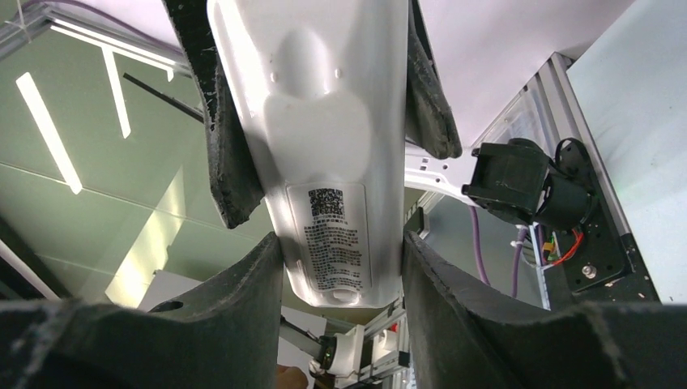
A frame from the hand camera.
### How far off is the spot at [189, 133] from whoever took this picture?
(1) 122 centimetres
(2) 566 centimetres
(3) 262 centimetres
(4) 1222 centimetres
1

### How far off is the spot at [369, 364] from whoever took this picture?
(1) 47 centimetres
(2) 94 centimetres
2

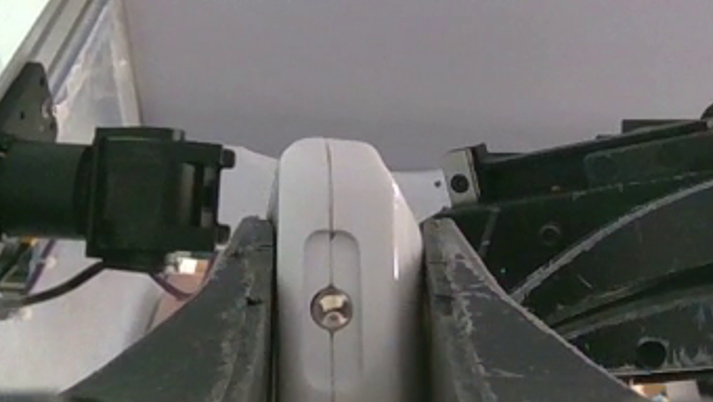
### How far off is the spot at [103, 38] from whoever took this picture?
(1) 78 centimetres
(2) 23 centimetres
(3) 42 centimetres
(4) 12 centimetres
1

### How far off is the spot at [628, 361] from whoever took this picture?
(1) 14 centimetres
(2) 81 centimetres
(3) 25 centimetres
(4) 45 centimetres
3

